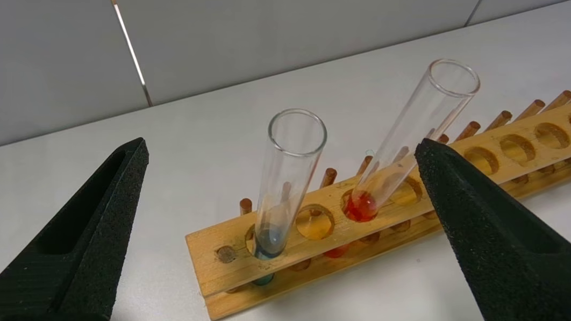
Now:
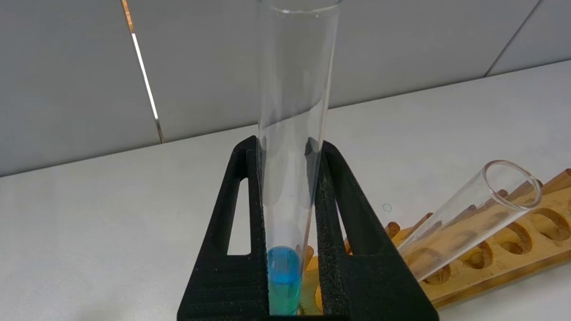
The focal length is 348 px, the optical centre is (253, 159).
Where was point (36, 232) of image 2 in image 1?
[34, 196]
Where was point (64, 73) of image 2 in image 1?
[47, 37]
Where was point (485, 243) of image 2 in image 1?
hidden
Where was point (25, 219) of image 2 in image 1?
[23, 185]
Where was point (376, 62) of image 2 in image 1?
[355, 14]
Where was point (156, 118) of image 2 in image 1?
[143, 84]
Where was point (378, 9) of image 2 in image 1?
out of view
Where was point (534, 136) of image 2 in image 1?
[514, 80]
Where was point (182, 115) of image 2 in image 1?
[167, 77]
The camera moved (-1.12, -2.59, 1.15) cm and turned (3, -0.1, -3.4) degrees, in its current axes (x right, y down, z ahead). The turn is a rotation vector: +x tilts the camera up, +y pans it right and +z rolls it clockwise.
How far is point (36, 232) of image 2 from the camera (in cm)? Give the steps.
Match in image 1: (34, 196)
Lens distortion: small
Without the rotation = (34, 196) rotated by (-3, 0.1, 3.4) degrees = (31, 201)
Parallax in y = 201 − 232 = -31 px
Pixels from centre = 201 − 159 = 42 px
Depth = (focal length × move down − pixels from centre × move ahead) / parallax = (348 × (-2.59) − 42 × 1.15) / (-31) = (-901.32 − 48.3) / (-31) = -949.62 / (-31) = 30.6 cm
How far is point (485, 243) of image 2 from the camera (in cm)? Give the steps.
Match in image 1: hidden, so can't triangulate
Depth ≈ 20.8 cm
